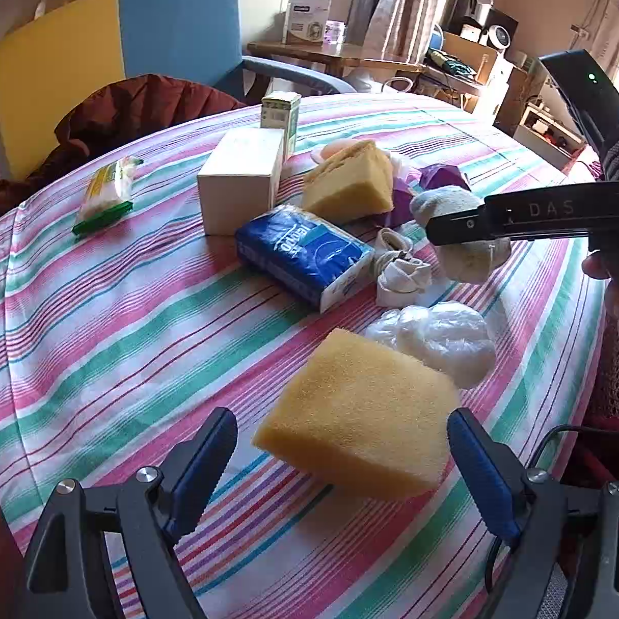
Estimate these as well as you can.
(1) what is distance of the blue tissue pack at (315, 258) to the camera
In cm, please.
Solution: About 17.3 centimeters.
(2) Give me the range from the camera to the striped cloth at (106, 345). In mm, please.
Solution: About 145 millimeters.
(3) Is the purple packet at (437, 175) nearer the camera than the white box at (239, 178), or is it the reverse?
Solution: The white box.
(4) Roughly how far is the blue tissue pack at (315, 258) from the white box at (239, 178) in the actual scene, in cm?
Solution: About 7.6 centimeters.
